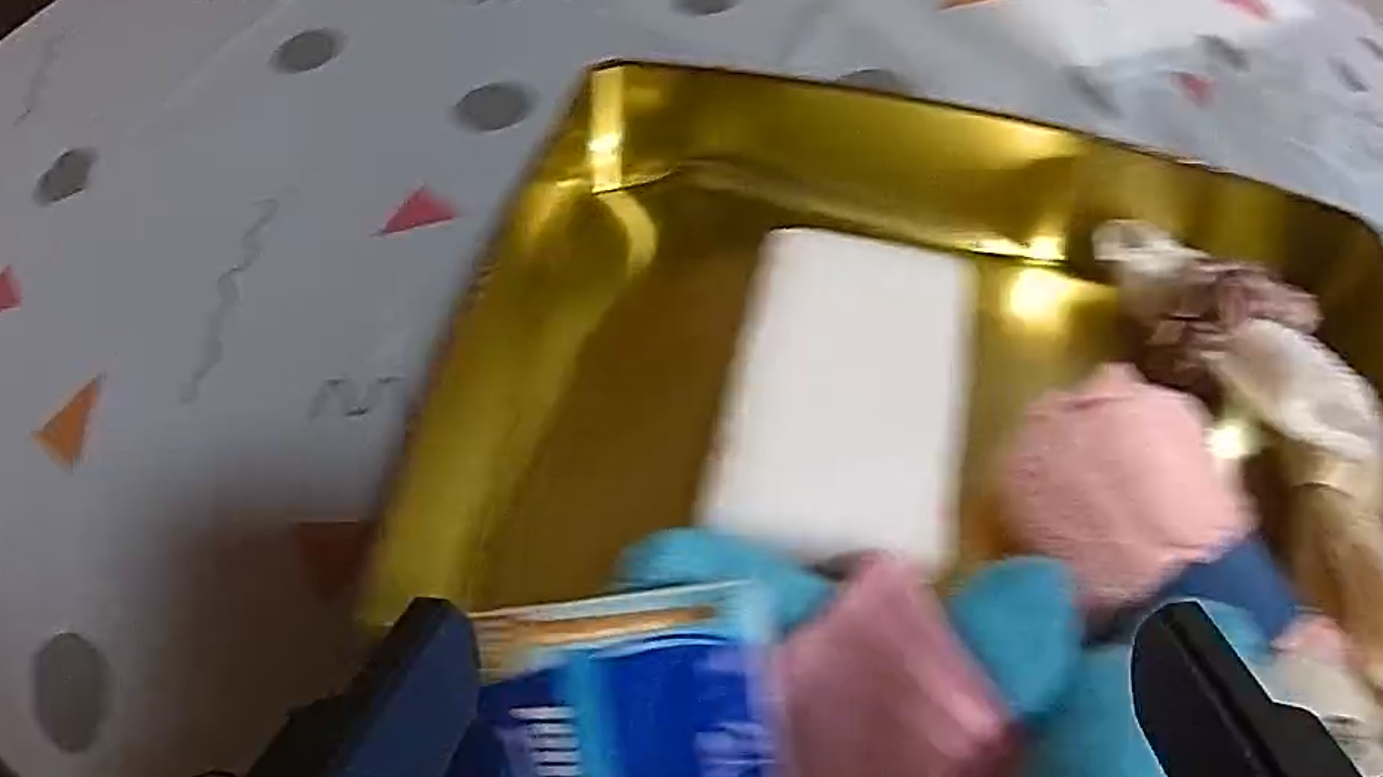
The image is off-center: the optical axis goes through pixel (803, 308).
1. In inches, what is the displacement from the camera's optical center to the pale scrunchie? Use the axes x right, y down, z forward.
5.2, -0.3, 9.8
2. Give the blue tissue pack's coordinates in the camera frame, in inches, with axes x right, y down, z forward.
-1.3, 2.9, 5.9
